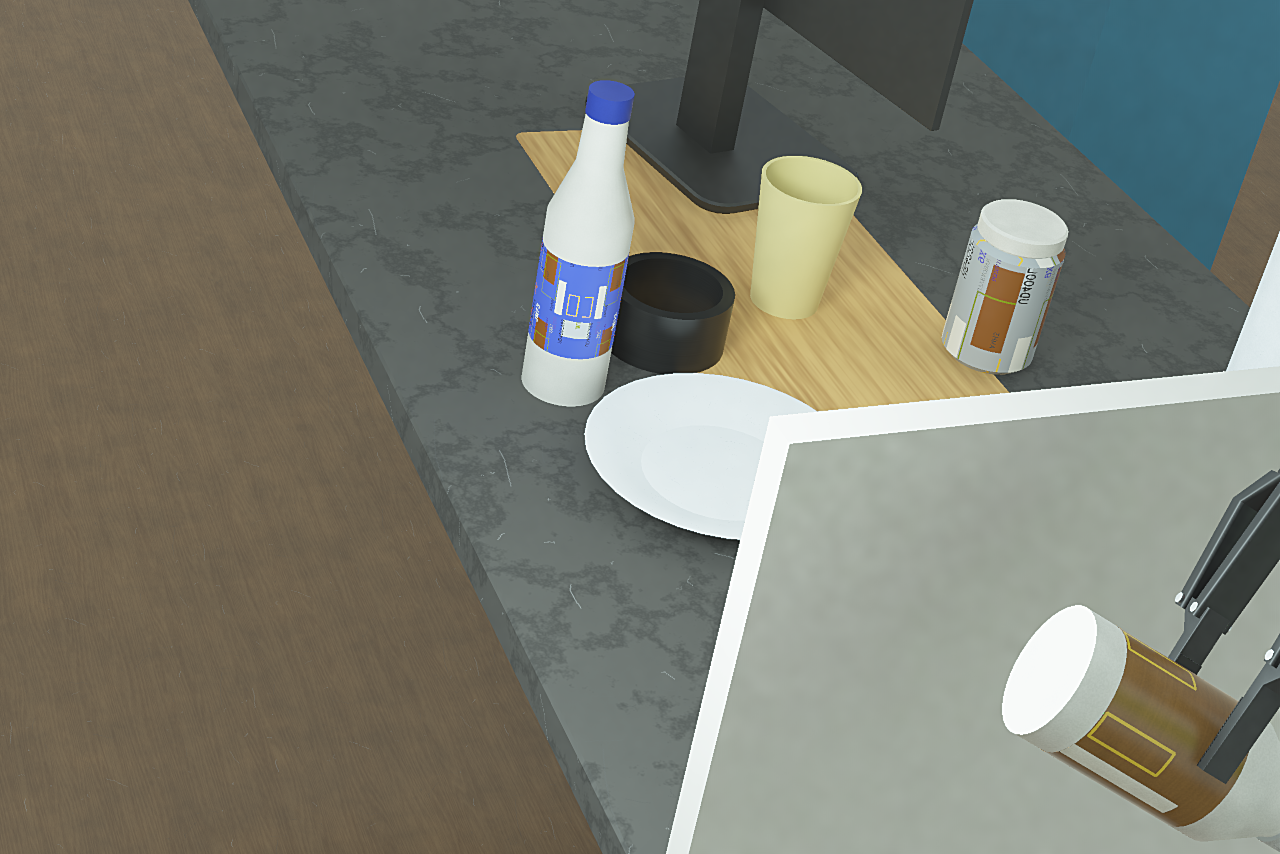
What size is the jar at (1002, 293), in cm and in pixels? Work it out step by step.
True size ≈ 13.1 cm
Edge pixels: (978, 370), (1031, 203)
Size in pixels = √((1031 − 978)² + (370 − 203)²) = 175 px
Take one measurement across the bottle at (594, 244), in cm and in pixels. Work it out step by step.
True size ≈ 5.9 cm
Edge pixels: (543, 236), (629, 250)
Size in pixels = √((629 − 543)² + (250 − 236)²) = 87 px
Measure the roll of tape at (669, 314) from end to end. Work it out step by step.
True size ≈ 8.1 cm
Edge pixels: (620, 305), (728, 325)
Size in pixels = √((728 − 620)² + (325 − 305)²) = 110 px
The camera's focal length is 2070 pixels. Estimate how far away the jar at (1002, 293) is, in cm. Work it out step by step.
Depth = focal length × true size / size in pixels = 2070 × 13.1 / 175 = 155.0 cm
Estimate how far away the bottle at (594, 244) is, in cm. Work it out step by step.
Depth = focal length × true size / size in pixels = 2070 × 5.9 / 87 = 140.4 cm
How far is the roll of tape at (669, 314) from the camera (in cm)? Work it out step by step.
Depth = focal length × true size / size in pixels = 2070 × 8.1 / 110 = 152.4 cm
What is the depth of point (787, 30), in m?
2.065
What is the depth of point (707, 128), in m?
1.790
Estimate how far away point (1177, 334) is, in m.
1.685
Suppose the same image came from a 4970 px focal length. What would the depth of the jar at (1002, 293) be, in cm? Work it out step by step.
Depth = focal length × true size / size in pixels = 4970 × 13.1 / 175 = 372.0 cm
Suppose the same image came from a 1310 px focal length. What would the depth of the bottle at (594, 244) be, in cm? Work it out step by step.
Depth = focal length × true size / size in pixels = 1310 × 5.9 / 87 = 88.8 cm
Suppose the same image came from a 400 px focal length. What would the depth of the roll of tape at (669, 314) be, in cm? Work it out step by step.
Depth = focal length × true size / size in pixels = 400 × 8.1 / 110 = 29.5 cm
